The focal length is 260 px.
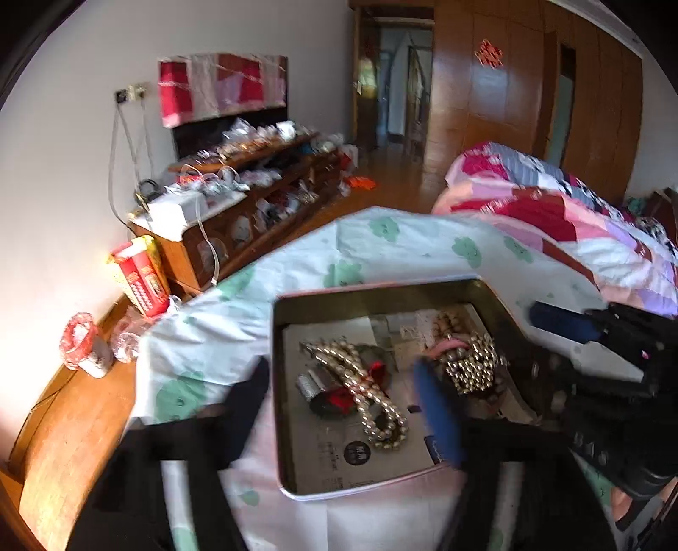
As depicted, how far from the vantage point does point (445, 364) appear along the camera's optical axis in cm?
19.0

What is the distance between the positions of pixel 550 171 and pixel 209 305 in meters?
1.722

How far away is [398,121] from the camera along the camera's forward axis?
4032 mm

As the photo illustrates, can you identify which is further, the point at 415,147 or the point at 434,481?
the point at 415,147

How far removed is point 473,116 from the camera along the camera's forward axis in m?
2.000

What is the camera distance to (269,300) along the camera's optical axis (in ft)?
0.826

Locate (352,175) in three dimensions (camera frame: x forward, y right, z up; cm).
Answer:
(242.0, 11.1, 116.6)

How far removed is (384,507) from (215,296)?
253 millimetres

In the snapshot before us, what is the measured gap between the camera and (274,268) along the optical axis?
0.287 meters

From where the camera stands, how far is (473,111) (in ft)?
6.425

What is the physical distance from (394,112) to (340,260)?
16.523ft

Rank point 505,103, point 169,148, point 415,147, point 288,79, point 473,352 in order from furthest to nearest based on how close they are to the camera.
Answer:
point 415,147 > point 505,103 > point 288,79 > point 169,148 > point 473,352

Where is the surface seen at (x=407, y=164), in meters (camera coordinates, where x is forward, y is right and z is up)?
(3.032, 0.856, 1.666)

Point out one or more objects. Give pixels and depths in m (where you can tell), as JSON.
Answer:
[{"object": "pearl necklace", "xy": [369, 394]}, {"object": "open metal tin", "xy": [278, 382]}, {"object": "red bag", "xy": [140, 275], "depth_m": 0.851}, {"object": "lined bin", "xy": [83, 348]}, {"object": "gold bead bracelet", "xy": [470, 367]}]

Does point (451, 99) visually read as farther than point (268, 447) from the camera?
Yes

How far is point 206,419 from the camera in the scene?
6.8 centimetres

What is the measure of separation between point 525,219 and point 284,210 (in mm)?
1244

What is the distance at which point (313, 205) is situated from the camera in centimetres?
164.1
